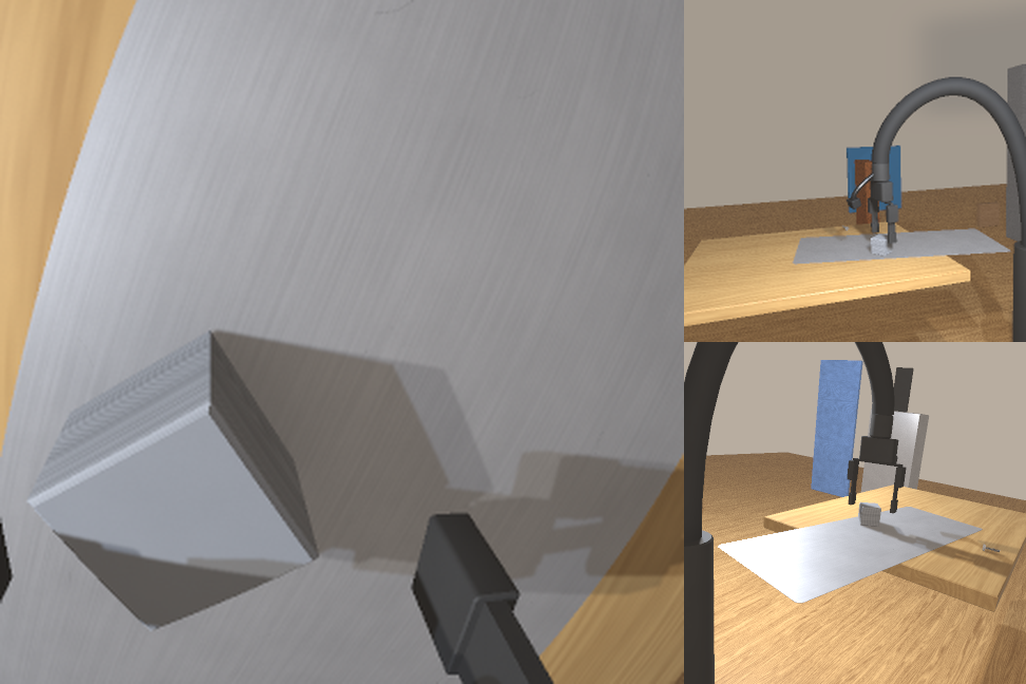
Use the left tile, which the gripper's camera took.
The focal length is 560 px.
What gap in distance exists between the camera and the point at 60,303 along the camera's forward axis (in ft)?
0.44

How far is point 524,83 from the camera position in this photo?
0.14 metres

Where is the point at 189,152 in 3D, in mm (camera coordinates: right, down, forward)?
(-37, -47, 130)

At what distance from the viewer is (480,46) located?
137 mm

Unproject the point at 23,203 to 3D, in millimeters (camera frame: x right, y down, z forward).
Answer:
(-80, -36, 124)

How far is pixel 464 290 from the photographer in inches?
6.23

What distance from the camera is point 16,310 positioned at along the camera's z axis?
0.433ft

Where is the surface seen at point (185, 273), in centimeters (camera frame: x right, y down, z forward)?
(-4.0, -1.8, 13.9)

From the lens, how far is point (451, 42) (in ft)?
0.44

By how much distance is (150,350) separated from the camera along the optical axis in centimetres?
14.3

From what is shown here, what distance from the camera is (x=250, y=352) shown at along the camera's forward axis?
0.492ft

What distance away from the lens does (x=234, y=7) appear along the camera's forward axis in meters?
0.12
